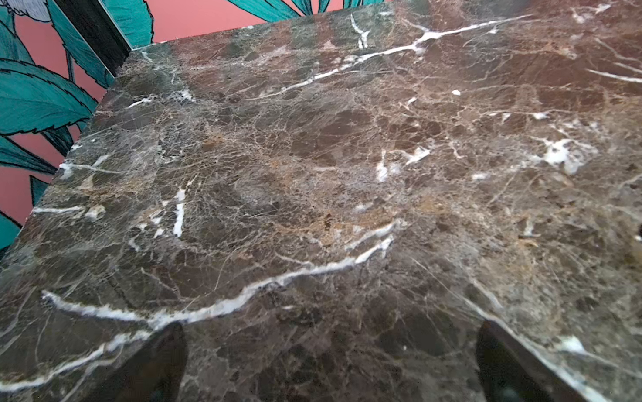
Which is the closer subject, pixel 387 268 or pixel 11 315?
pixel 387 268

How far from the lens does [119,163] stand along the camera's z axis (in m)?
0.254

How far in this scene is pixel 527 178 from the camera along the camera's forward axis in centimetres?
17.9

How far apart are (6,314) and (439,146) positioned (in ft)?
0.971

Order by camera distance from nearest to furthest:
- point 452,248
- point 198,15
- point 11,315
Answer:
point 452,248
point 11,315
point 198,15

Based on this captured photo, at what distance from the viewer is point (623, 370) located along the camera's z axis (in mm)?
126

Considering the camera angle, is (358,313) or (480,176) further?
(480,176)

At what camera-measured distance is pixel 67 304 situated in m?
0.191

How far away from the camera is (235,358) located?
157mm

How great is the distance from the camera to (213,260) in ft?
0.618

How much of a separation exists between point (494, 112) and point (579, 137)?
2.14 inches

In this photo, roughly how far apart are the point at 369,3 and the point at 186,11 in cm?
24.9

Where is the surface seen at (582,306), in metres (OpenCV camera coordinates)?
(0.126, 0.047, 0.140)

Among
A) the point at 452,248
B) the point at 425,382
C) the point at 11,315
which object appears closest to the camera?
the point at 425,382

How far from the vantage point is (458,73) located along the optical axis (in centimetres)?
24.2

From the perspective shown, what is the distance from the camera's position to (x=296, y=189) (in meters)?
0.207

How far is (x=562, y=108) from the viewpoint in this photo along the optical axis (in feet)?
0.665

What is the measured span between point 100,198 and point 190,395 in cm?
16.3

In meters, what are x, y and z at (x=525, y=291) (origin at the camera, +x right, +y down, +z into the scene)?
(0.104, 0.042, 0.148)

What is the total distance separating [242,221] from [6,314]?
0.150 meters

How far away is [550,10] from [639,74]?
0.109m

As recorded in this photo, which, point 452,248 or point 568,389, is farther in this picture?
point 452,248

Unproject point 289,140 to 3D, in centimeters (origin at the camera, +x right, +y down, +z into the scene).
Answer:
(-2.5, -4.7, 23.5)
